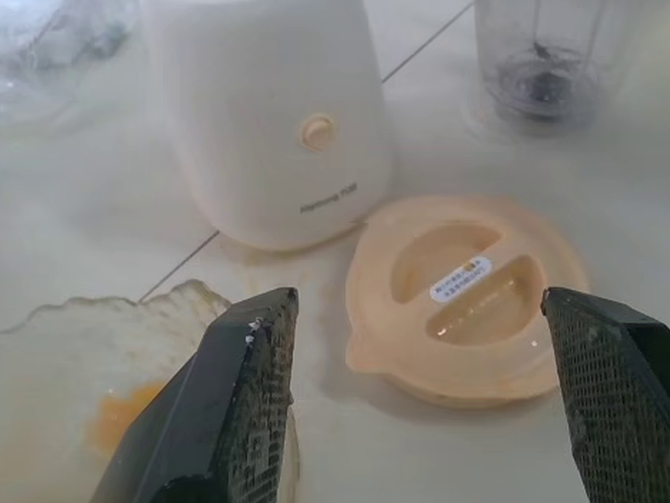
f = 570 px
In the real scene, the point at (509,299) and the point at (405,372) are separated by 6.8 cm, point to point.
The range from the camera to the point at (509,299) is 28.6 cm.
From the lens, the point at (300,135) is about 29.5 cm away.
